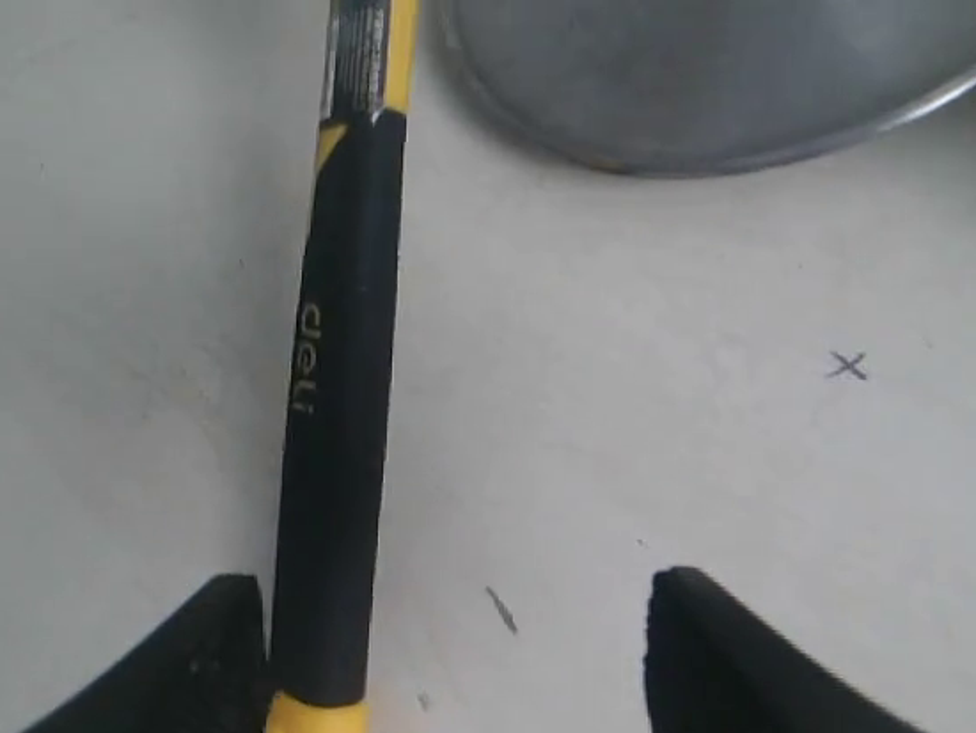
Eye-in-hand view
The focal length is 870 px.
If the small pencilled cross near (845,368) and the handle near (336,393) were swept rightward together in the camera's view, which of the handle near (336,393) or the small pencilled cross near (845,368) would be at the back, liable to be bumped from behind? Return JSON.

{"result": "the handle"}

Which way should the gripper drift, left or right, to bump into the handle near (336,393)? Return JSON.

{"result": "left"}

To centre the small pencilled cross near (845,368) in the frame, would a left or right pan of the camera help? Return JSON.

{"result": "right"}

